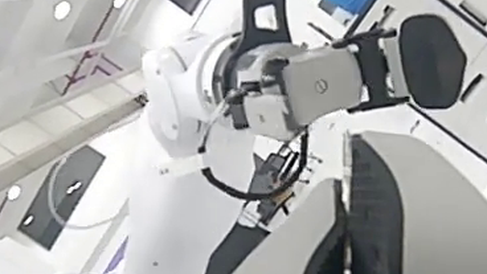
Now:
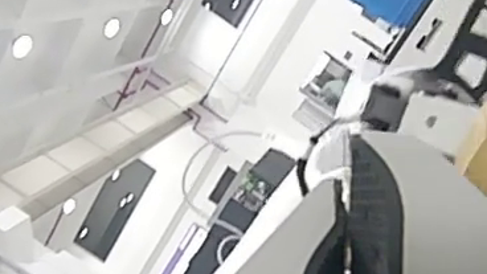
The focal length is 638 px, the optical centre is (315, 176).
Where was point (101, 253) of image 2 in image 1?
[46, 241]
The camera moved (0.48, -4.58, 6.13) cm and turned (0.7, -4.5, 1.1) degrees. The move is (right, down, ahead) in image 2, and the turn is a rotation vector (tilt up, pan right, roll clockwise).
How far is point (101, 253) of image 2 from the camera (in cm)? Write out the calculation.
Match in image 1: (46, 241)
Lens distortion: small
With the camera's turn undone = (46, 241) rotated by (-0.7, 4.5, -1.1) degrees = (104, 251)
Disparity in x = 104 - 101 = 3 px, too small to triangulate
Depth by eye ≈ 633.2 cm
